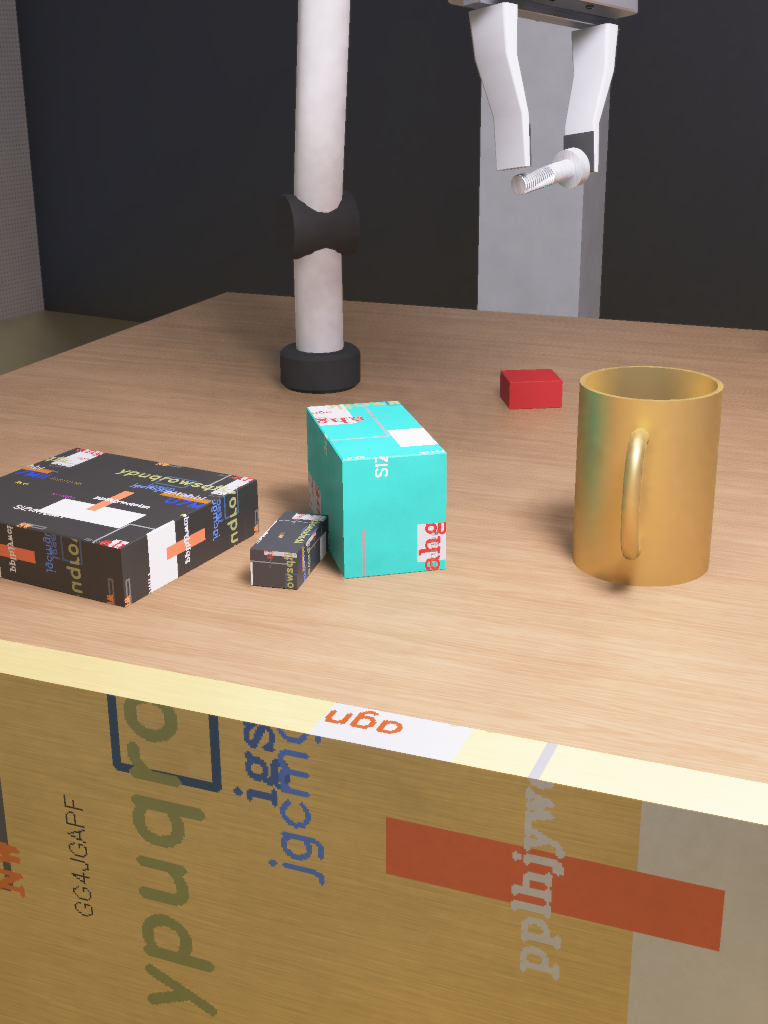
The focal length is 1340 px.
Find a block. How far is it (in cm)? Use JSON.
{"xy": [531, 389], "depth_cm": 114.9}
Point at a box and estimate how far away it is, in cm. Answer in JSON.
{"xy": [289, 550], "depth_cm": 78.0}
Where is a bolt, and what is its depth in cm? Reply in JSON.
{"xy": [562, 171], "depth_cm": 79.4}
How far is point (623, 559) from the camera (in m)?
0.79
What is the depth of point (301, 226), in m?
1.16
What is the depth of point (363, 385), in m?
1.24
